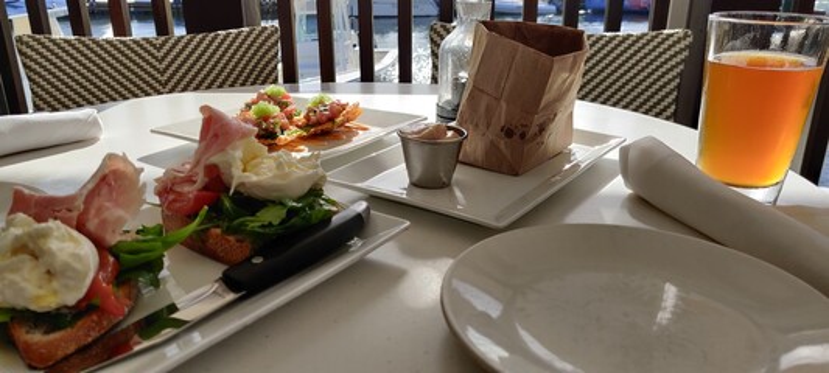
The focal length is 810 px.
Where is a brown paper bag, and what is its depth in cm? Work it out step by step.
Position in the image: (520, 94)
Opposite edges: (496, 171), (543, 25)
Size in the image = √((543 − 496)² + (171 − 25)²) = 153 px
True size ≈ 12.9 cm
Distance = focal length × true size / size in the image = 810 × 12.9 / 153 = 68.3 cm
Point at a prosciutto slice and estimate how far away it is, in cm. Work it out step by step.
Position in the image: (90, 202)
Opposite edges: (8, 213), (143, 191)
Size in the image = √((143 − 8)² + (213 − 191)²) = 137 px
True size ≈ 7.8 cm
Distance = focal length × true size / size in the image = 810 × 7.8 / 137 = 46.1 cm
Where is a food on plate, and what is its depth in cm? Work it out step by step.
Position in the image: (241, 191)
Opposite edges: (156, 185), (339, 205)
Size in the image = √((339 − 156)² + (205 − 185)²) = 184 px
True size ≈ 11.9 cm
Distance = focal length × true size / size in the image = 810 × 11.9 / 184 = 52.4 cm
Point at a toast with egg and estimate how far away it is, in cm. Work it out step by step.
Position in the image: (64, 339)
Opposite edges: (17, 350), (137, 296)
Size in the image = √((137 − 17)² + (350 − 296)²) = 132 px
True size ≈ 6.6 cm
Distance = focal length × true size / size in the image = 810 × 6.6 / 132 = 40.5 cm
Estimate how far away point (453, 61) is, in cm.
89.8
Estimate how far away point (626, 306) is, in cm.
48.1
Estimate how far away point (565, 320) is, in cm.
46.5
